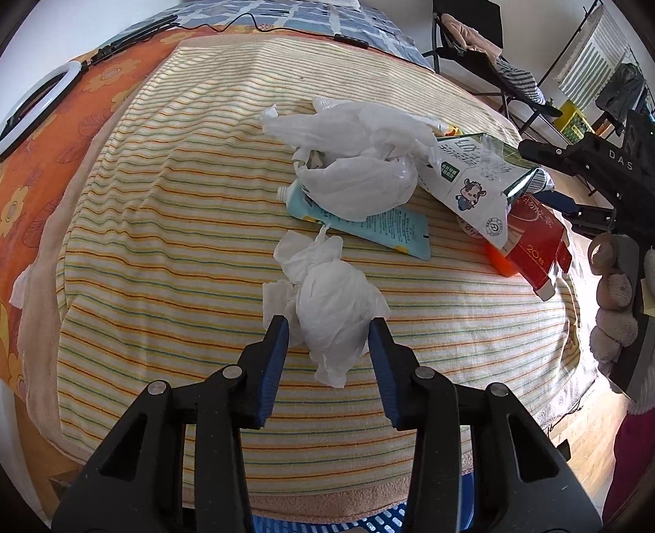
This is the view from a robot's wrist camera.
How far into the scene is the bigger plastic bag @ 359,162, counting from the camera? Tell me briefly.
Roughly 11.9 cm from the viewpoint.
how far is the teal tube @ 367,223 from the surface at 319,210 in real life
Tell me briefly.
Roughly 3.2 cm.
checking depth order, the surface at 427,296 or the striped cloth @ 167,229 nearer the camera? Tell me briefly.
The nearer one is the striped cloth @ 167,229.
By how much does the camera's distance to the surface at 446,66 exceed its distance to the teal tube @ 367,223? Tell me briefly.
About 107.1 cm.
